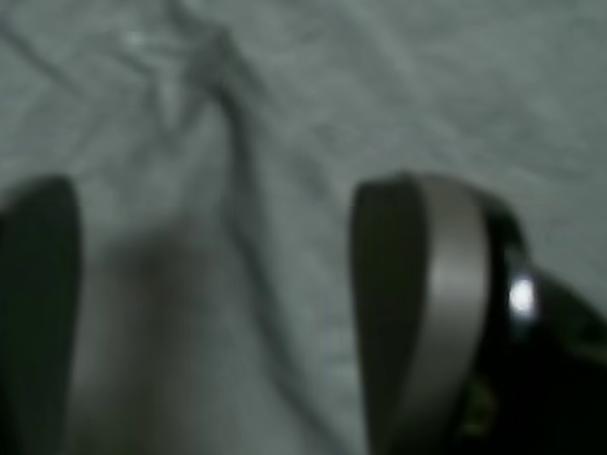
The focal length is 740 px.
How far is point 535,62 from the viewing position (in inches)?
10.36

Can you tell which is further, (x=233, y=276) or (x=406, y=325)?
(x=233, y=276)

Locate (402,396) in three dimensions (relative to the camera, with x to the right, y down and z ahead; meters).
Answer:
(0.012, 0.021, 0.090)

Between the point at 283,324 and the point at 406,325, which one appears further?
the point at 283,324

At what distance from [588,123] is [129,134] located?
168 mm

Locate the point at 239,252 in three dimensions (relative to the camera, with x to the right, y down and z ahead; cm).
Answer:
(-1.8, 0.7, 20.2)

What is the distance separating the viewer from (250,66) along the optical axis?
0.209 metres

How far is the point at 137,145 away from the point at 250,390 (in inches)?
2.86

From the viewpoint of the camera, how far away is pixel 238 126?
0.204 metres

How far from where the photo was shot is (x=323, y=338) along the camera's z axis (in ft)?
0.706

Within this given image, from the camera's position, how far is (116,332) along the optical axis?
0.183 m

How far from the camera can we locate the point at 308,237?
0.215m

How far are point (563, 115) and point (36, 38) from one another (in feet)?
0.587

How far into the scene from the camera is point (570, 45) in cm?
27.1

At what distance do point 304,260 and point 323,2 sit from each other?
0.076 metres

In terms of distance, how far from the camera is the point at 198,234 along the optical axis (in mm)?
196

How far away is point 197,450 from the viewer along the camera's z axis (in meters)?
0.191

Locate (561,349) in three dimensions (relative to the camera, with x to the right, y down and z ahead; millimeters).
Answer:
(27, 13, 82)

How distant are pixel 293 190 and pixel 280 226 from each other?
0.43 inches
